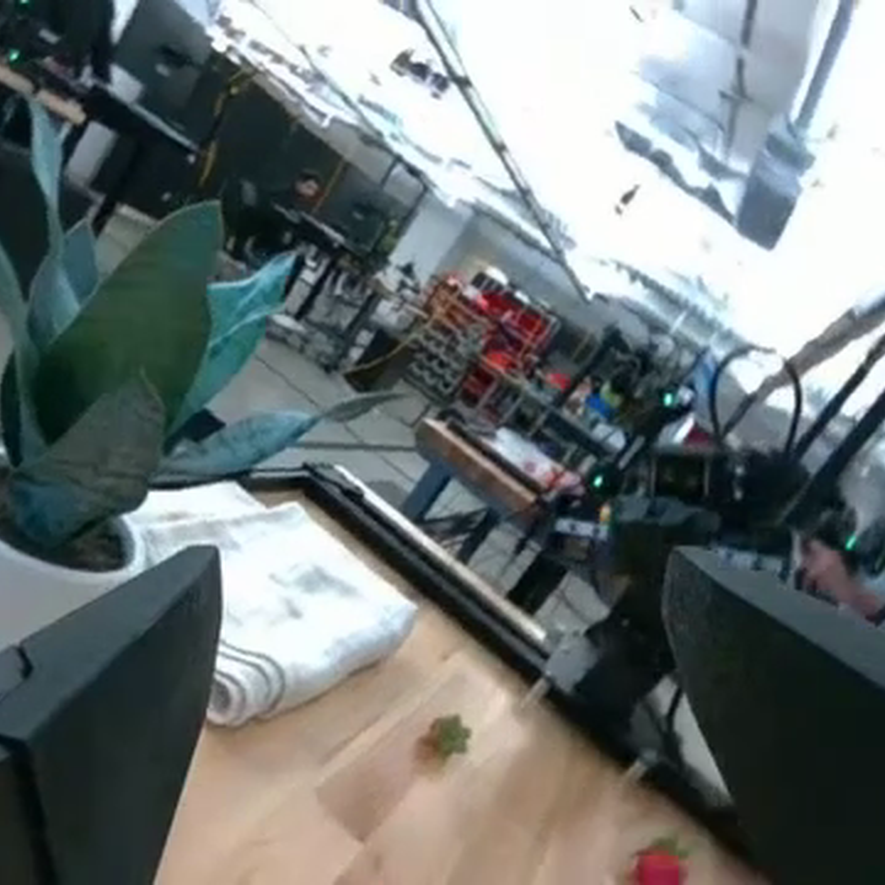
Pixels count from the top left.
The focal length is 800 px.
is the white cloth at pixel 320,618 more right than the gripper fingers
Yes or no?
No
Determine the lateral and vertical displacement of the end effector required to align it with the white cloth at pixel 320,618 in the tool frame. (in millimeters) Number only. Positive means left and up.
[+58, -238]
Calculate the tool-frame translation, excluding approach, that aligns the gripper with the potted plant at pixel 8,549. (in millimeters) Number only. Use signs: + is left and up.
[+159, -86]
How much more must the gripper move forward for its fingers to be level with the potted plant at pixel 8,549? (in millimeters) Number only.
180
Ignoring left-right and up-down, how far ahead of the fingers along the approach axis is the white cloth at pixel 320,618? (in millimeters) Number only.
375
